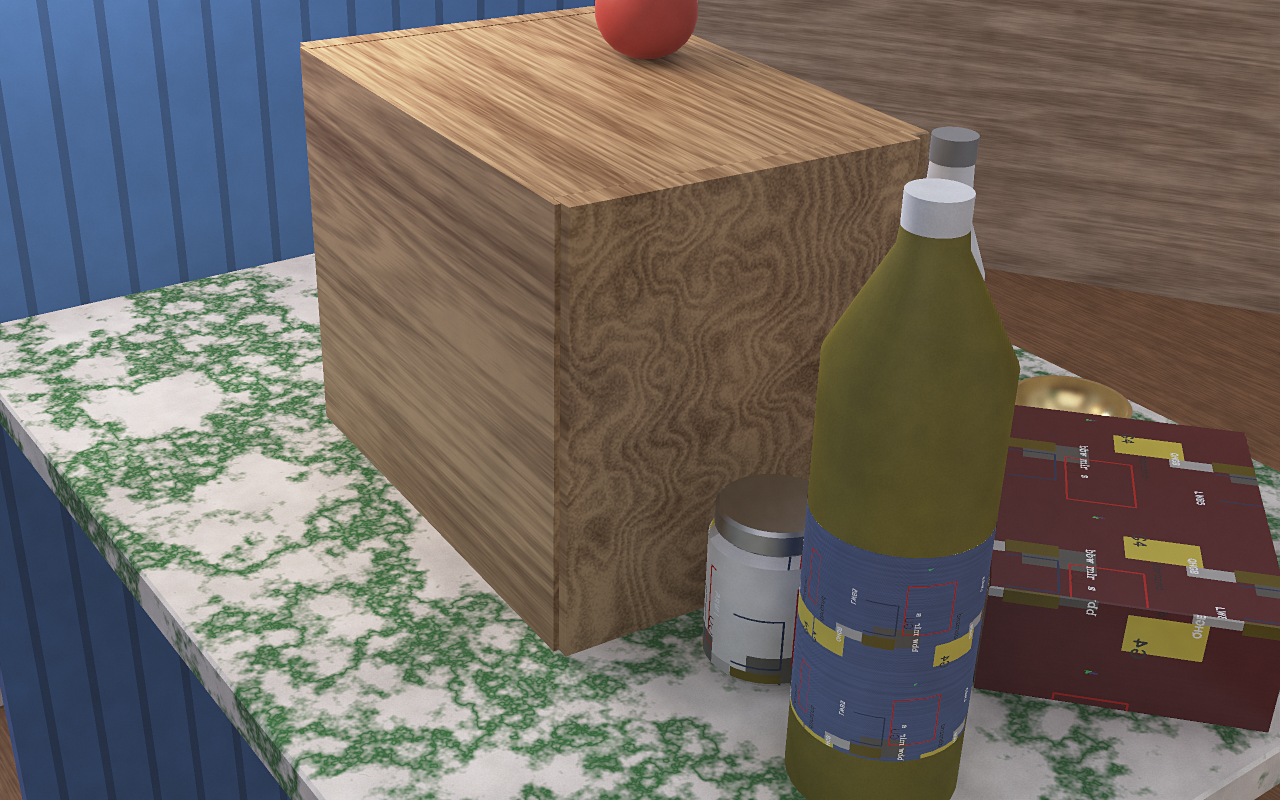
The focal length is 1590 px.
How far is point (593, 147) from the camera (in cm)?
84.9
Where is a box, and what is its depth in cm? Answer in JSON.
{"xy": [1132, 571], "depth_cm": 85.9}
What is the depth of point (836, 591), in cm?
72.8
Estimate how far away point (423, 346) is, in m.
0.95
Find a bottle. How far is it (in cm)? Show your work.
Location: (901, 515)
Edges: (809, 483), (999, 500)
Apparent size = √((999 - 809)² + (500 - 483)²) = 191 px
Actual size ≈ 8.5 cm
Depth = focal length · actual size / apparent size = 1590 · 8.5 / 191 = 70.8 cm
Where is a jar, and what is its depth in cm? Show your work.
Location: (755, 577)
Edges: (743, 681), (761, 474)
Apparent size = √((761 - 743)² + (681 - 474)²) = 208 px
Actual size ≈ 11.2 cm
Depth = focal length · actual size / apparent size = 1590 · 11.2 / 208 = 85.6 cm
